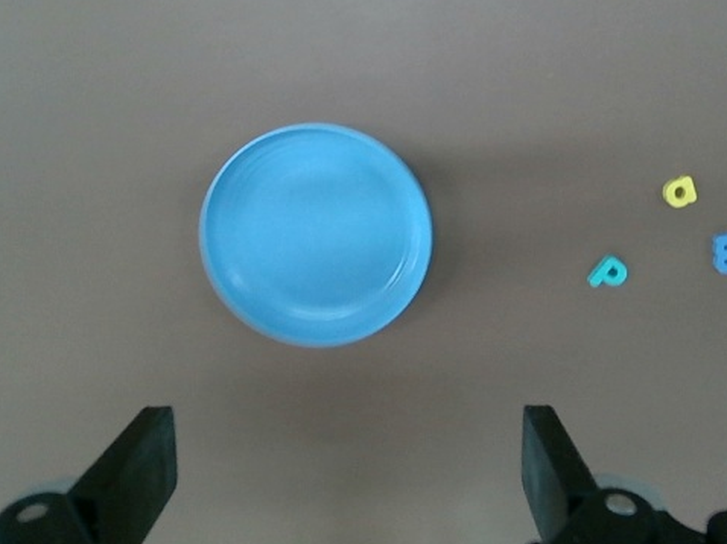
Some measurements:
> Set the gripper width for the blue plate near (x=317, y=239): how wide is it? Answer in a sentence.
It measures about 19.8 cm.
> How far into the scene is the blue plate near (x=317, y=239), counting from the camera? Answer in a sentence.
That's 52.4 cm.
